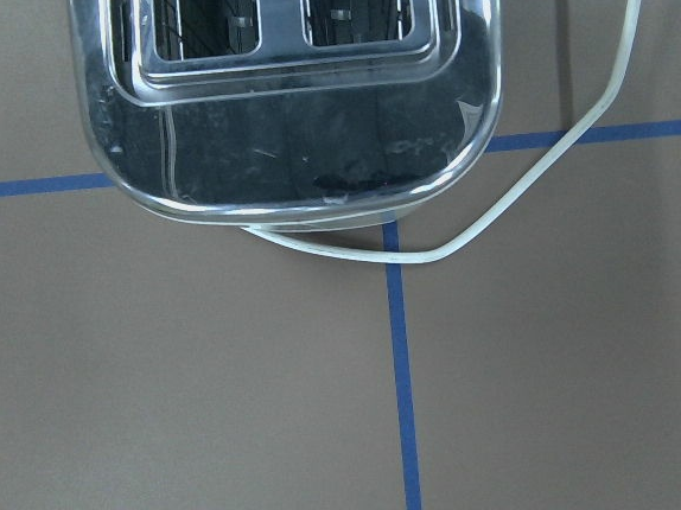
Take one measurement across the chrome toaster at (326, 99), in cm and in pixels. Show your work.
Actual size ≈ 15.0 cm
Endpoints: (80, 99), (501, 99)
Size in pixels = 501 - 80 = 421 px
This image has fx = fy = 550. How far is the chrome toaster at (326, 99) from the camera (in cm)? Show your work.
Distance from the camera = focal length · actual size / size in pixels = 550 · 15.0 / 421 = 19.6 cm
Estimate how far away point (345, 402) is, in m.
0.372
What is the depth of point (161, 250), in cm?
38.4
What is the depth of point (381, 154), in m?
0.190
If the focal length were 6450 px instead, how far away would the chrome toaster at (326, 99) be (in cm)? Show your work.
Distance from the camera = focal length · actual size / size in pixels = 6450 · 15.0 / 421 = 229.8 cm
